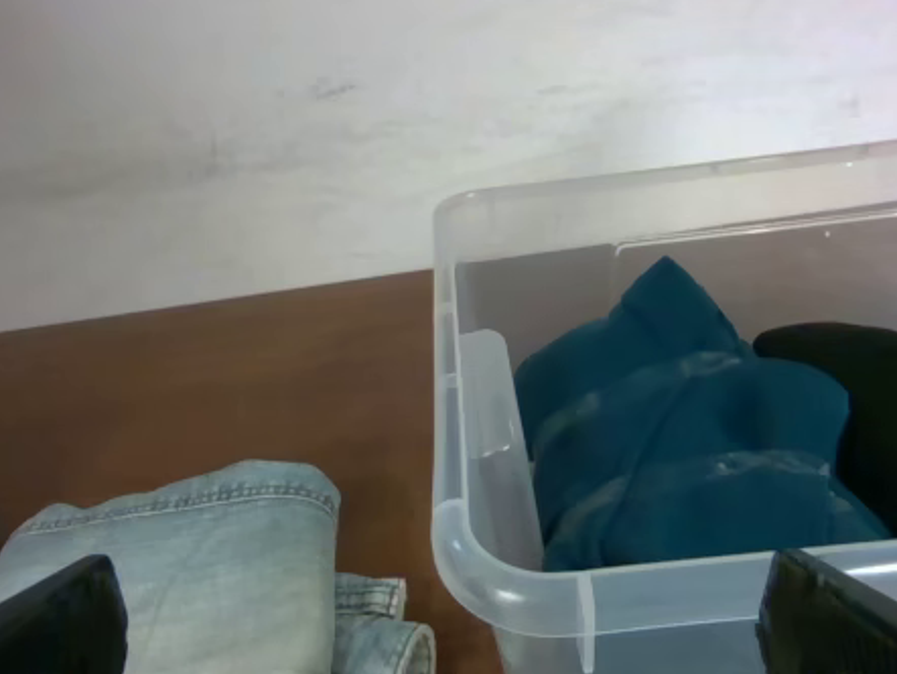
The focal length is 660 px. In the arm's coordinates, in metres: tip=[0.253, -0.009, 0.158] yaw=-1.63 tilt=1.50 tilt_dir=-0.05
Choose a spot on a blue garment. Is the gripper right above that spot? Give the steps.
Blue garment: pixel (682, 431)
Where the gripper would land: below the image
Offset right in the image: about 0.086 m
Offset up in the image: about 0.154 m
Image right, in the arm's axes = (cos(yaw), sin(yaw)) = (cos(-1.63), sin(-1.63)) = (-0.059, -0.998)
Image up, in the arm's axes = (-sin(yaw), cos(yaw)) = (0.998, -0.059)
Move = offset right * image right + offset up * image up = 0.086 * (-0.059, -0.998) + 0.154 * (0.998, -0.059) = (0.149, -0.095) m
Target = tip + move = (0.253, -0.009) + (0.149, -0.095) = (0.402, -0.104) m
Length of the move = sqrt(0.149^2 + (-0.095)^2) = 0.177 m
Lined up (within 0.02 m)? 0.177 >= 0.02, so no
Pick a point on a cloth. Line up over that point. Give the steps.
Cloth: pixel (264, 638)
Where the gripper would land: below the image
Offset right in the image: about -0.084 m
Offset up in the image: about 0.092 m
Image right, in the arm's axes = (cos(yaw), sin(yaw)) = (cos(-1.63), sin(-1.63)) = (-0.059, -0.998)
Image up, in the arm's axes = (-sin(yaw), cos(yaw)) = (0.998, -0.059)
Move = offset right * image right + offset up * image up = -0.084 * (-0.059, -0.998) + 0.092 * (0.998, -0.059) = (0.097, 0.078) m
Target = tip + move = (0.253, -0.009) + (0.097, 0.078) = (0.350, 0.069) m
Length of the move = sqrt(0.097^2 + 0.078^2) = 0.124 m
Already lined up (within 0.02 m)? 0.124 >= 0.02, so no
